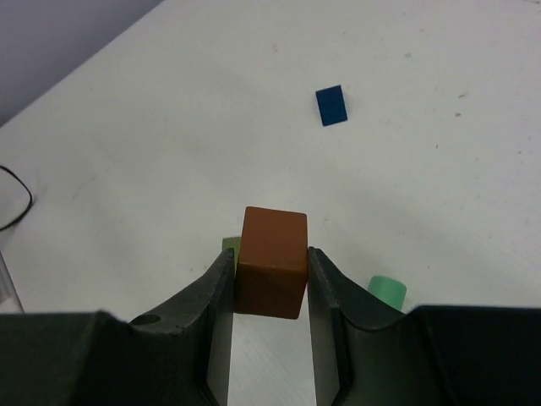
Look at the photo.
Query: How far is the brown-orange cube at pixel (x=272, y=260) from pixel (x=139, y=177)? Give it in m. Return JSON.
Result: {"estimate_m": 0.348}
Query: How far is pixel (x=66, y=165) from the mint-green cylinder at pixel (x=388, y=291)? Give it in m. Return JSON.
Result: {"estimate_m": 0.463}
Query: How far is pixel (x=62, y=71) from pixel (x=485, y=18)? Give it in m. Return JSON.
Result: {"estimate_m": 0.690}
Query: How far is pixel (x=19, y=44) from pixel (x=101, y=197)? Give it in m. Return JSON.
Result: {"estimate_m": 0.351}
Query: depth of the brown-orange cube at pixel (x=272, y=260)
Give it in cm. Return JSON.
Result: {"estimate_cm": 13.3}
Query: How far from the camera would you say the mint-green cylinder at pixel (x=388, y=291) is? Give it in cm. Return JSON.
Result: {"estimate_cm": 26.0}
